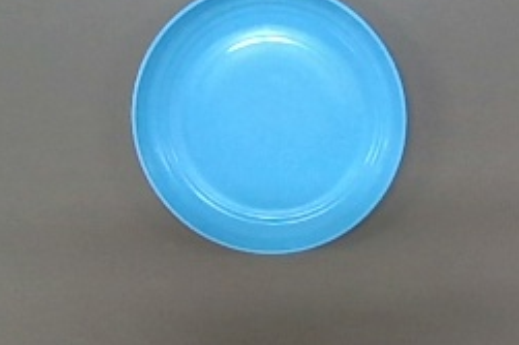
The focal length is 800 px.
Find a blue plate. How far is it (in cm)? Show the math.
Pixel: (267, 98)
Endpoints: (133, 117), (406, 117)
Size in pixels = 406 − 133 = 273 px
True size ≈ 19.7 cm
Depth = focal length × true size / size in pixels = 800 × 19.7 / 273 = 57.7 cm
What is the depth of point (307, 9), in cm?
57.1
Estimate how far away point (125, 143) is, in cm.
60.4
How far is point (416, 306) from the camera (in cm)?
63.5
